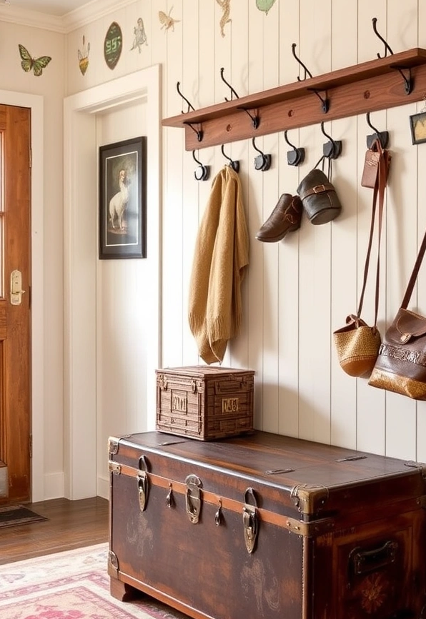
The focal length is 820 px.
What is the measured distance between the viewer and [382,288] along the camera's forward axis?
8.95 ft

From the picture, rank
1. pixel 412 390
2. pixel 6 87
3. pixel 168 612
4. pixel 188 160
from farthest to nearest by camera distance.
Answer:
pixel 6 87, pixel 188 160, pixel 168 612, pixel 412 390

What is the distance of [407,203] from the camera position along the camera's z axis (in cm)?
265

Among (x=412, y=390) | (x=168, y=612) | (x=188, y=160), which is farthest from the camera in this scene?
(x=188, y=160)

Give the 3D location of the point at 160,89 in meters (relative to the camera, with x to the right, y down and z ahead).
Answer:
(-0.24, -1.00, 3.75)

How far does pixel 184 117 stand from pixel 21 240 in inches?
52.2

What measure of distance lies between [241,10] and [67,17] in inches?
53.8

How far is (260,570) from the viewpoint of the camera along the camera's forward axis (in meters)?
2.41

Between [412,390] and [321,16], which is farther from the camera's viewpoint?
[321,16]

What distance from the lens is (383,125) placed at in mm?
2721

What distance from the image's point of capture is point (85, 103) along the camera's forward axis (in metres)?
4.24

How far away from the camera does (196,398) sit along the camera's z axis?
2981 millimetres

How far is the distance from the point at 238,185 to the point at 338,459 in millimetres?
1190

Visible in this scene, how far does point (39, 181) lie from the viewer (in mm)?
4326

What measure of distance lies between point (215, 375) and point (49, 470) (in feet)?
5.92

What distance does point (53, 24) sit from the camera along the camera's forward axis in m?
4.34

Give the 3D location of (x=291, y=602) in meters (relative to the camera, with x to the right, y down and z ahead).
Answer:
(0.22, 0.82, 2.29)

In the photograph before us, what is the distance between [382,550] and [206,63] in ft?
6.94

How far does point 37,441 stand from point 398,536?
2.41 m

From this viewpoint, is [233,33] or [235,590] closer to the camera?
[235,590]

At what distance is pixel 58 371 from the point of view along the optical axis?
14.5 feet

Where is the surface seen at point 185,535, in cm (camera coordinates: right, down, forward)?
(-9, 74, 270)

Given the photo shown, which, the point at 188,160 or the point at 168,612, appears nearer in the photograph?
the point at 168,612
